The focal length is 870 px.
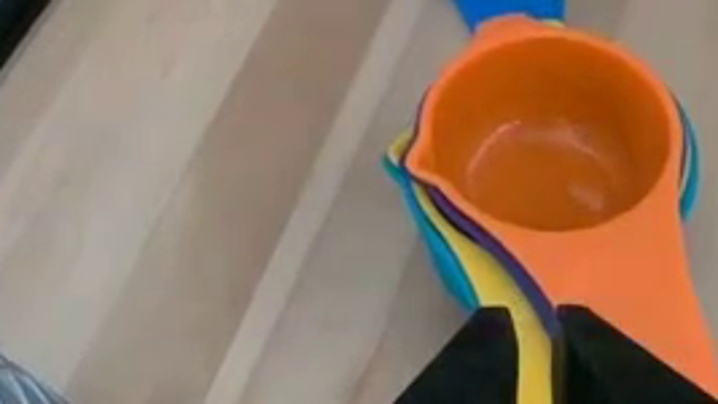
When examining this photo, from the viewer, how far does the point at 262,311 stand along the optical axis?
11.62 inches

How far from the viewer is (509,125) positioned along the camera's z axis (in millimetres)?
275

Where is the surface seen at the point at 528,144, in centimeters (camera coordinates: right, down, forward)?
(5.5, -1.9, 27.6)

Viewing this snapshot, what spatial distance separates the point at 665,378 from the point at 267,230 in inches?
9.41

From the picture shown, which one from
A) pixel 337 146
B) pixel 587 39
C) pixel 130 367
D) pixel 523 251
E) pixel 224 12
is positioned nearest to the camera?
pixel 523 251

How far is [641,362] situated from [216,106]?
0.908 feet

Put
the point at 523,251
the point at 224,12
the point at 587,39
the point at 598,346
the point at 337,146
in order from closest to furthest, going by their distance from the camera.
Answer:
the point at 598,346, the point at 523,251, the point at 587,39, the point at 337,146, the point at 224,12

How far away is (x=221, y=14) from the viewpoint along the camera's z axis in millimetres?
371

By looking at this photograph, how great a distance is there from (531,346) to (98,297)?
0.521 ft

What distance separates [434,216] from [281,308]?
0.246 feet

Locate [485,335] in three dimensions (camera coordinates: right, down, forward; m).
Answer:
(0.014, 0.014, 0.094)

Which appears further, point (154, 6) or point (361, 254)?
point (154, 6)

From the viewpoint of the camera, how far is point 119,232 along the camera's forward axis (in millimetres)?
321

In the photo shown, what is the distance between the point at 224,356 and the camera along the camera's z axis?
0.289 m

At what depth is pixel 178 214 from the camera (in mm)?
321

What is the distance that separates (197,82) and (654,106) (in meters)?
0.184

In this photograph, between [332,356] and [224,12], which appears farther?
[224,12]

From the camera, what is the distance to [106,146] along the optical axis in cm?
34.2

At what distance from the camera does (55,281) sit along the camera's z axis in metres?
0.314

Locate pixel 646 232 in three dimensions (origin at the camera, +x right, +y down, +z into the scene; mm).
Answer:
(75, 8, 220)

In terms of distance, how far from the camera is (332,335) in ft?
0.940

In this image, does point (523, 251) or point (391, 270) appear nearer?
point (523, 251)

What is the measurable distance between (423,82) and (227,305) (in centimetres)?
11.3
